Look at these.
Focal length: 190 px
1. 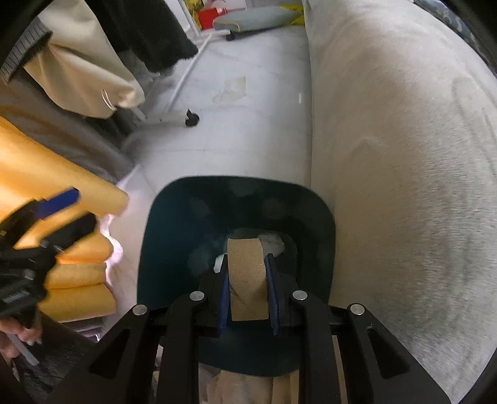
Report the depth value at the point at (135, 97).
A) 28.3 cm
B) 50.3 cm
A)
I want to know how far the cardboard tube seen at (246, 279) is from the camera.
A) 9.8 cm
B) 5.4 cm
A)
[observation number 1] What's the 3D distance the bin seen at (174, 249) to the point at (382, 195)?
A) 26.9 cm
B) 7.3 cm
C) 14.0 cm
A)
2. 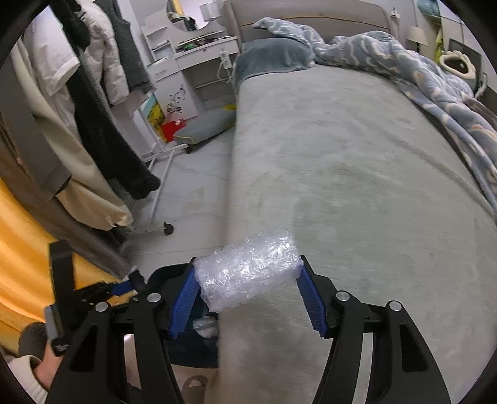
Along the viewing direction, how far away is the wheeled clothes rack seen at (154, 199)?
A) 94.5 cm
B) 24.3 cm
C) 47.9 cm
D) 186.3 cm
A)
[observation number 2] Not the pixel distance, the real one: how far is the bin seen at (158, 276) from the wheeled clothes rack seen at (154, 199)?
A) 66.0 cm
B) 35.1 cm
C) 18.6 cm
A)
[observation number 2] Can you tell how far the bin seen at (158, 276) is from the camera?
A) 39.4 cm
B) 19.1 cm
A)
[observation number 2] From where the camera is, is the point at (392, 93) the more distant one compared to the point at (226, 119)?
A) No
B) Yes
A)
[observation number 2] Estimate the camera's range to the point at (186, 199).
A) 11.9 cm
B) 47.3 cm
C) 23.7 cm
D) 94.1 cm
D)
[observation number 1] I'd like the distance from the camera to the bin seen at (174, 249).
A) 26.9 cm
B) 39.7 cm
A)
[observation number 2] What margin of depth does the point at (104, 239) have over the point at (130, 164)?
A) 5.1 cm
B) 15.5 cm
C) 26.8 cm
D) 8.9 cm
B)
